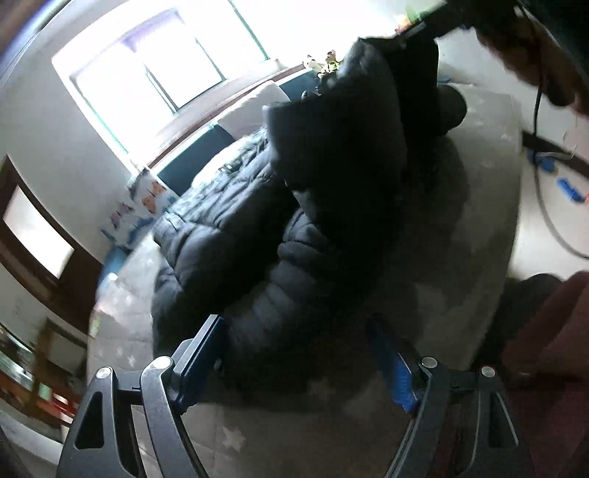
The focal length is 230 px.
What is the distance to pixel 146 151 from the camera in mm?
1865

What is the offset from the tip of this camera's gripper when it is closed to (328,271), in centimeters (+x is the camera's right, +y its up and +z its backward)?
(2.1, 2.3, -1.7)

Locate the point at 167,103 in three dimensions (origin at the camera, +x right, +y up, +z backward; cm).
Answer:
(-148.6, 172.7, -187.1)

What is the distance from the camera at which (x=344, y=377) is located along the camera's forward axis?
0.154m

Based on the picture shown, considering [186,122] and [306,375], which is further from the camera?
[186,122]

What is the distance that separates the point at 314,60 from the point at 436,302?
258.8cm

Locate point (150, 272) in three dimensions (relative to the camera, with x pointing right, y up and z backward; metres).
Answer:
(-0.303, -0.038, -0.401)

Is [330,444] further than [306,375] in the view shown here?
No

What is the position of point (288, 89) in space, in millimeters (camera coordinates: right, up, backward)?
(-75, 1531, -1720)

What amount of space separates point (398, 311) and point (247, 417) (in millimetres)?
164

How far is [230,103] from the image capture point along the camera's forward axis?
1838mm

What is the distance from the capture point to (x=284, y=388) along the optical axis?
17.0 cm

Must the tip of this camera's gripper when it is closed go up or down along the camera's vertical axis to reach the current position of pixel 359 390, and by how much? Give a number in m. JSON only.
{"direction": "down", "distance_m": 0.066}

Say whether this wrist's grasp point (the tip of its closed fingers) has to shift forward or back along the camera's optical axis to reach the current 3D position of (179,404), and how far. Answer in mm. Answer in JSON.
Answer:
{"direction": "back", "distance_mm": 74}

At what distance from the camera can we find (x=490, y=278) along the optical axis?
0.450 feet

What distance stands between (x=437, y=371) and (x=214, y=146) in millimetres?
1932

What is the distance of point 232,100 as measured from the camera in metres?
1.845

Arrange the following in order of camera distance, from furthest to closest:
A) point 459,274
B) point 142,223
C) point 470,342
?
1. point 142,223
2. point 459,274
3. point 470,342

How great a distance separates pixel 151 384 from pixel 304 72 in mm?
2524

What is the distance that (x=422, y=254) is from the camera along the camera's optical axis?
0.181 meters

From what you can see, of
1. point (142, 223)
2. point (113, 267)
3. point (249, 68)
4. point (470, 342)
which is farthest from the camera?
point (249, 68)

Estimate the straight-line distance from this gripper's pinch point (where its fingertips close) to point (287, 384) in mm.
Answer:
87

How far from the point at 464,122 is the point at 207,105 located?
2633 mm

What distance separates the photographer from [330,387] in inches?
6.04

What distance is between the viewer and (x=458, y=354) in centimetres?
12.1

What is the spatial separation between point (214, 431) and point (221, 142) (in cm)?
189.0

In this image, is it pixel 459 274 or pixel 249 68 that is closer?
pixel 459 274
